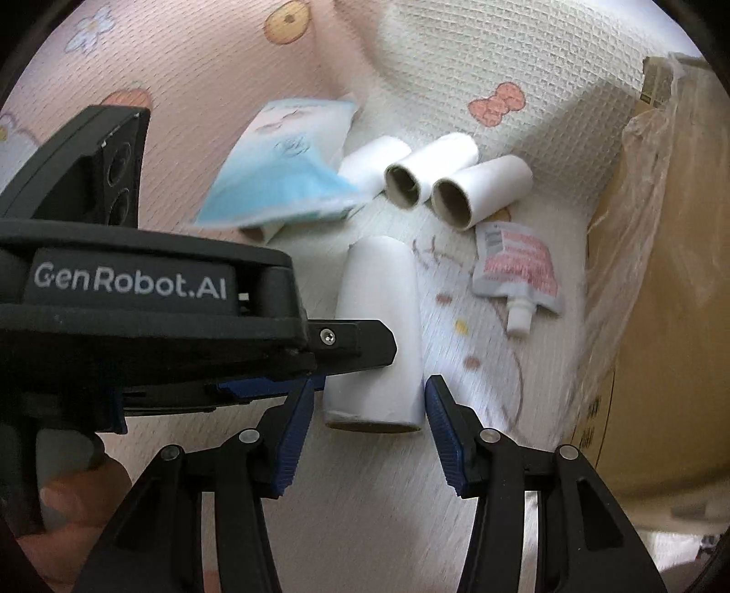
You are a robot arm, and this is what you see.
Compared with the waffle-weave blanket @ <365, 502>, pixel <518, 388> is farther from the lens by 25 millimeters.
From where the picture was taken, pixel <456, 469> is about 67 millimeters away.
In camera coordinates, pixel <512, 287> has a depth of 167 millimeters.
Along the camera's viewing axis, pixel <466, 304> is 176 millimeters out.
Looking through the camera, pixel <303, 540> is about 104 millimeters away.
The distance between the camera and pixel <483, 92> comes out to 191 millimeters.
In camera coordinates, pixel <523, 264> has a depth of 171 millimeters.
